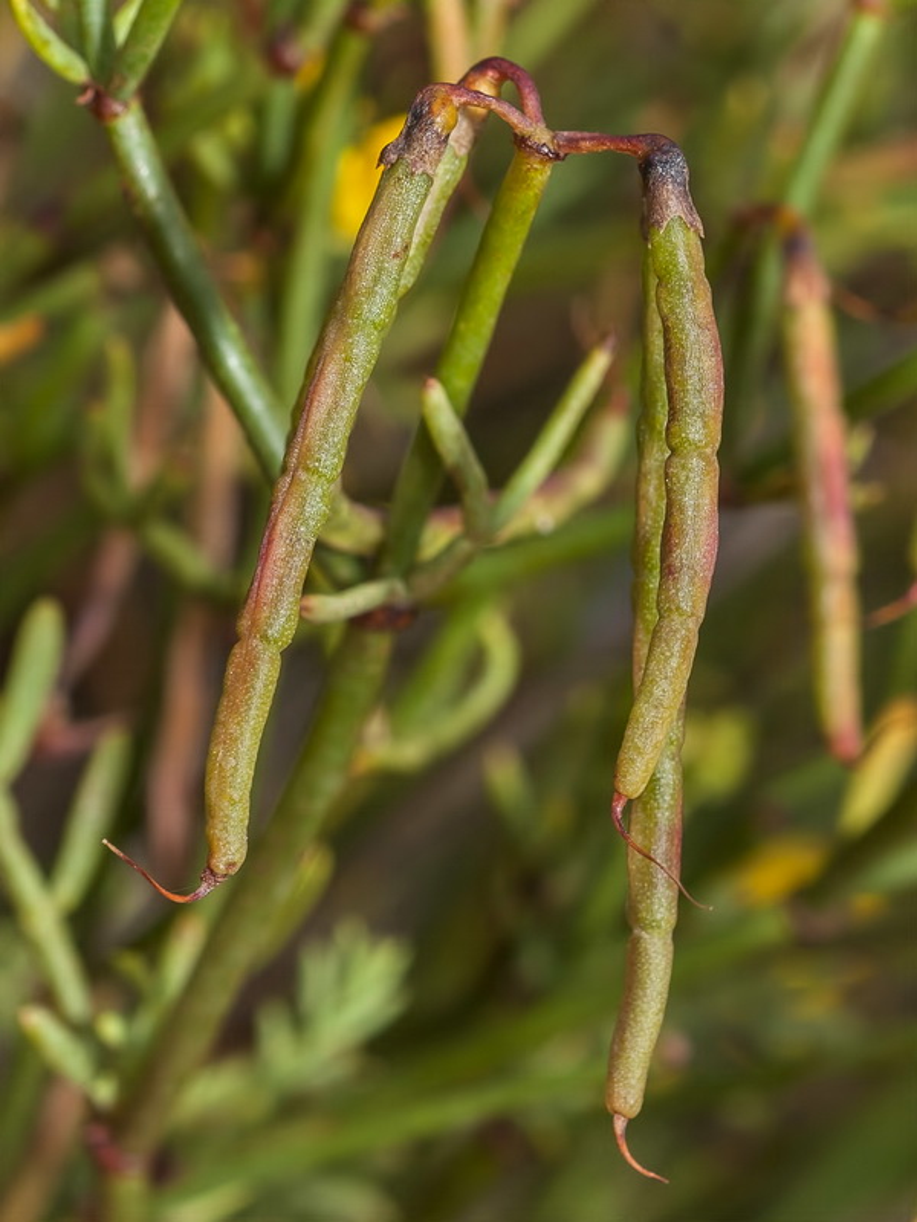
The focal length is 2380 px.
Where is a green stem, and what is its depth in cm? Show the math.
Pixel: (255, 894)
Opposite edges: (104, 1215), (384, 633)
Size in the image = √((384 − 104)² + (1215 − 633)²) = 646 px
Physical size ≈ 2.5 cm
Depth = focal length × physical size / size in the image = 2380 × 2.5 / 646 = 9.2 cm
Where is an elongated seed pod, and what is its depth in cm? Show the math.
Pixel: (667, 776)
Opposite edges: (644, 1173), (651, 257)
Size in the image = √((651 − 644)² + (1173 − 257)²) = 916 px
Physical size ≈ 3.0 cm
Depth = focal length × physical size / size in the image = 2380 × 3.0 / 916 = 7.8 cm
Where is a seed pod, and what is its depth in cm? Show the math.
Pixel: (314, 477)
Opposite edges: (191, 898), (436, 86)
Size in the image = √((436 − 191)² + (898 − 86)²) = 848 px
Physical size ≈ 2.7 cm
Depth = focal length × physical size / size in the image = 2380 × 2.7 / 848 = 7.6 cm
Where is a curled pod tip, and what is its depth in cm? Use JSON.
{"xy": [173, 895], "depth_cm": 7.7}
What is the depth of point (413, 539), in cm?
8.6
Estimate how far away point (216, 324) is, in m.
0.09
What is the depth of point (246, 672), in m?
0.07
